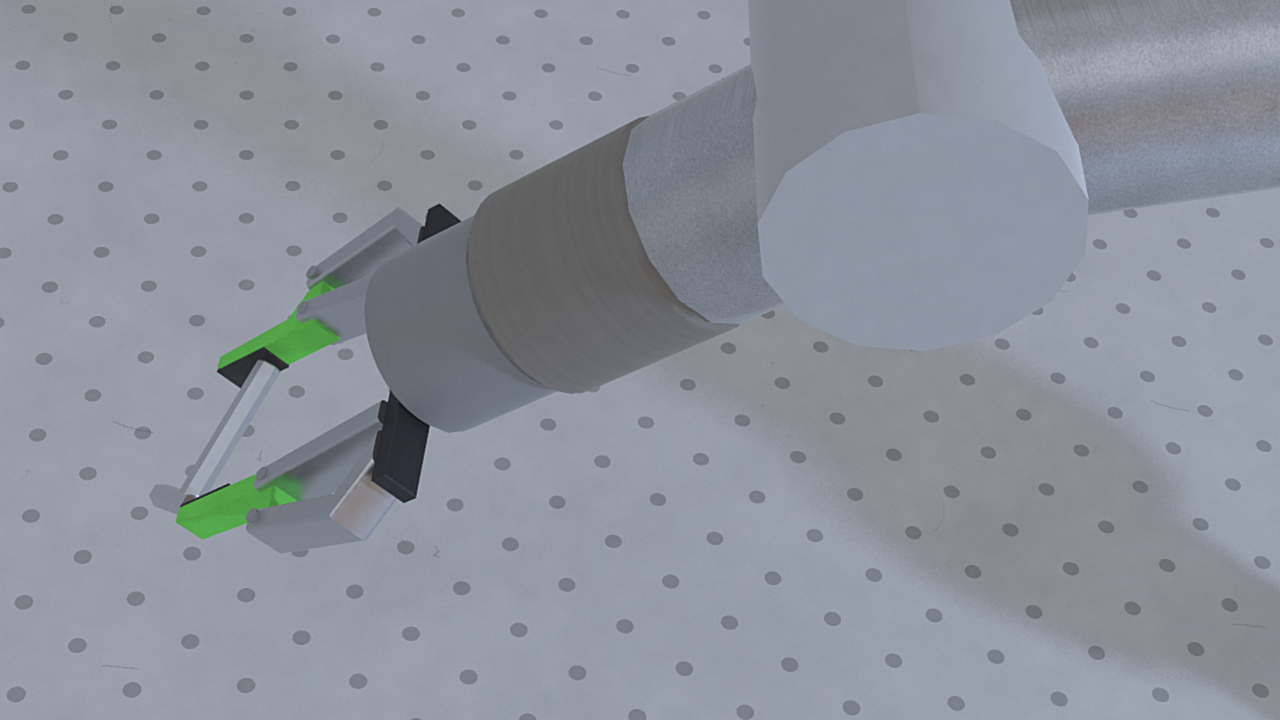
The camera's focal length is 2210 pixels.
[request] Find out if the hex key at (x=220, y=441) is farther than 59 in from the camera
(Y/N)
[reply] N
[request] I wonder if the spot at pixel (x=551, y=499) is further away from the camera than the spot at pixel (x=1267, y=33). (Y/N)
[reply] Y
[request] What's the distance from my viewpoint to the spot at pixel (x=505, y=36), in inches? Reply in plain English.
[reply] 45.8 in, roughly.
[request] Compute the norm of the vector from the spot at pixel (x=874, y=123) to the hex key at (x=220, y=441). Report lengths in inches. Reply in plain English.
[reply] Straight line: 11.3 in.
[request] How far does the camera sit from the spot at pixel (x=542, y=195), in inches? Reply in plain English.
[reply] Its depth is about 23.8 in.
